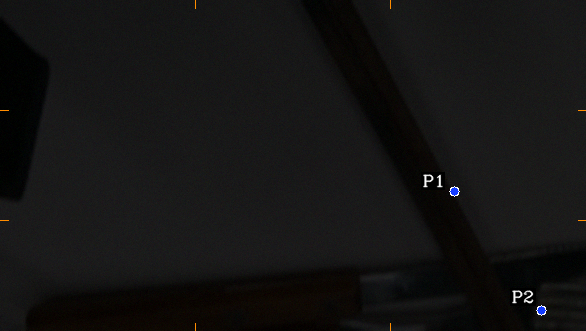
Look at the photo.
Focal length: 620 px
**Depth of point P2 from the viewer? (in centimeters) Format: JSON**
{"result_cm": 19.0}

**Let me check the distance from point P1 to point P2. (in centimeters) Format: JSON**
{"result_cm": 5.9}

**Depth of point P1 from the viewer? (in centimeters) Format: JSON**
{"result_cm": 16.8}

